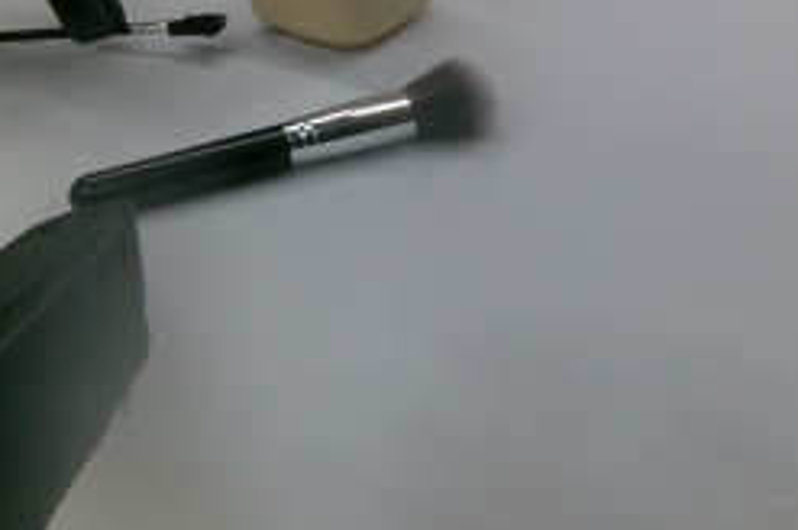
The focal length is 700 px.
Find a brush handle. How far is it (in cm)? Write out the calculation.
Pixel: (176, 176)
Edge pixels: (73, 201), (289, 147)
Apparent size = sqrt((289 - 73)^2 + (201 - 147)^2) = 223 px
True size: about 7.9 cm
Depth = focal length * true size / apparent size = 700 * 7.9 / 223 = 24.8 cm
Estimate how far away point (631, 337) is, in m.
0.201
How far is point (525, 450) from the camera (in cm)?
17.5
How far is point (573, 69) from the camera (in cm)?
33.2
